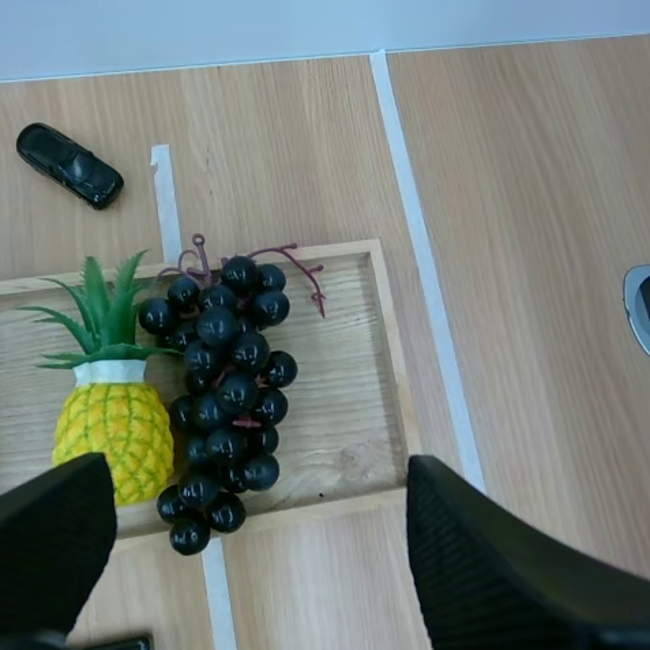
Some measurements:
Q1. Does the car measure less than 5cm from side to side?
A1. Yep.

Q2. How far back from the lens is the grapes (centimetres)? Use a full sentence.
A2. The estimated depth of the grapes from the camera is 26.8cm.

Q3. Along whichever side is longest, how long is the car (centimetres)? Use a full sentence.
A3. Measured along its longest side, the car is about 7.0cm.

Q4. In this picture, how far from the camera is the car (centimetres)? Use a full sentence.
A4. The car sits 32.7cm from the camera.

